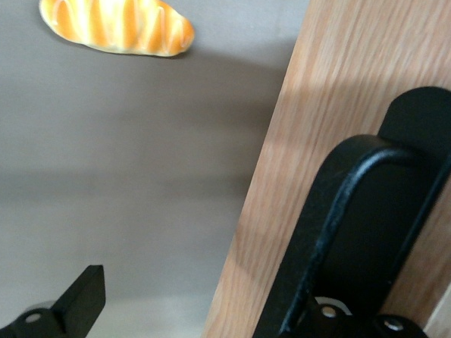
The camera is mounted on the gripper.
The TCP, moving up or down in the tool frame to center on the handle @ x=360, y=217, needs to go 0.04 m up.
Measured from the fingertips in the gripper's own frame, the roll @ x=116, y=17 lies 0.07 m left, 0.16 m up and 0.12 m forward.
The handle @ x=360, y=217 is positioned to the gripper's right.
